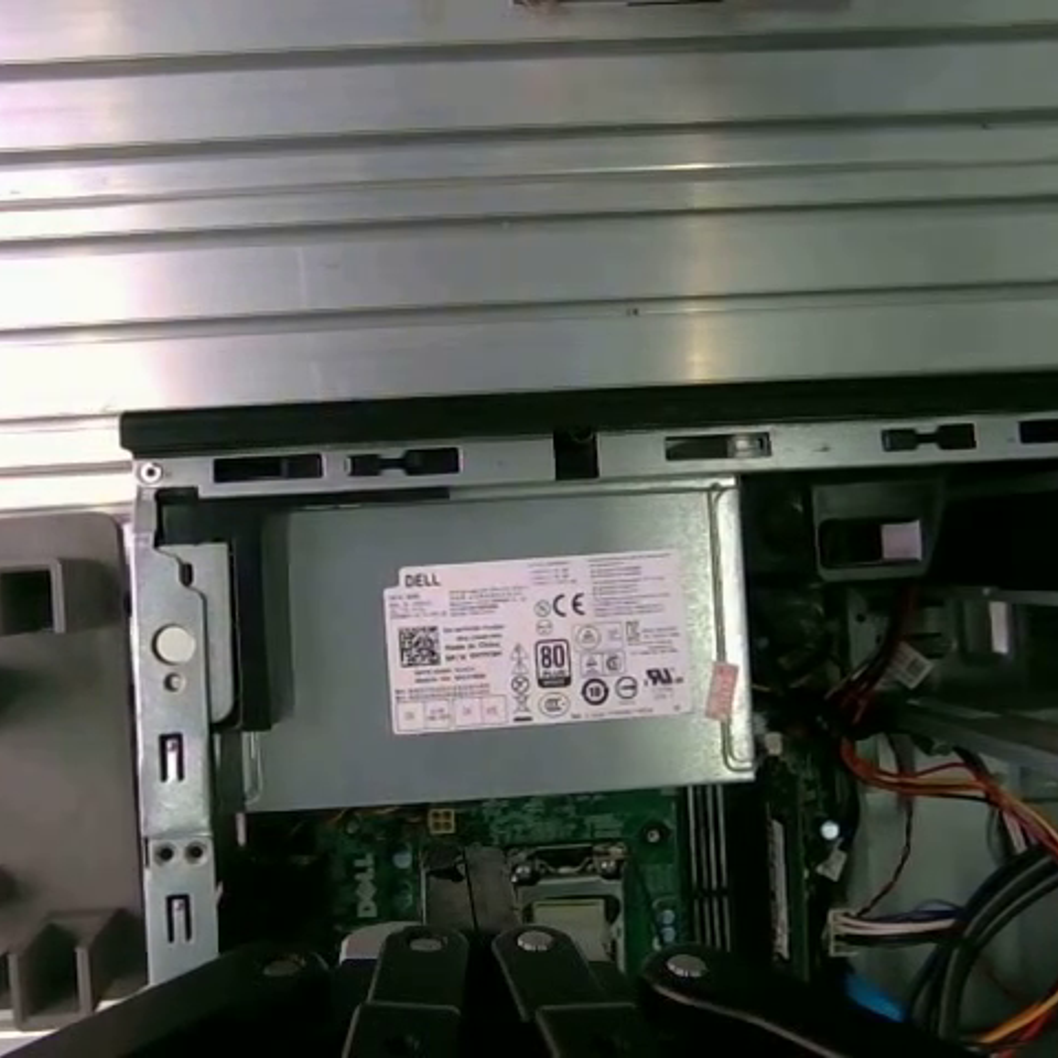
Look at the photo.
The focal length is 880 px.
longest side of the white sticker near x=536, y=640: 76mm.
distance from camera to the white sticker near x=536, y=640: 223mm.
gripper opening for the white sticker near x=536, y=640: 42mm.
